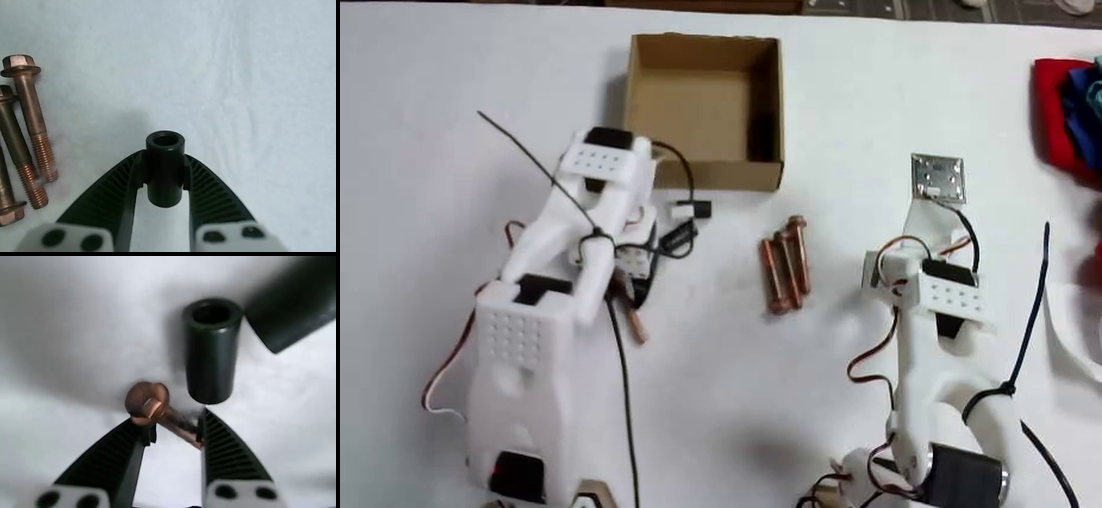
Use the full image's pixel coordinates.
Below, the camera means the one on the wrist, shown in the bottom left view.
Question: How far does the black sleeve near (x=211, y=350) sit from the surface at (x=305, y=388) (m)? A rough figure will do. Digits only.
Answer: 0.06

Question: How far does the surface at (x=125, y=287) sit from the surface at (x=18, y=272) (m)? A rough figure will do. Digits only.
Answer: 0.03

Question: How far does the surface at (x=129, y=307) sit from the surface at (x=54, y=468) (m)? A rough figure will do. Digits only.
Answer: 0.15

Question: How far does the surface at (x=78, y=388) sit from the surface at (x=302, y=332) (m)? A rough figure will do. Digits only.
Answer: 0.09

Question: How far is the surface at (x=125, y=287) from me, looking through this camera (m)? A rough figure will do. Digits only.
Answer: 0.07

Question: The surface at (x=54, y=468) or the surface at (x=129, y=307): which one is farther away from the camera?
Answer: surface at (x=54, y=468)

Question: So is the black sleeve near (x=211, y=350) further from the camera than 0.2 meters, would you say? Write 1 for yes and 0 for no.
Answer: 0

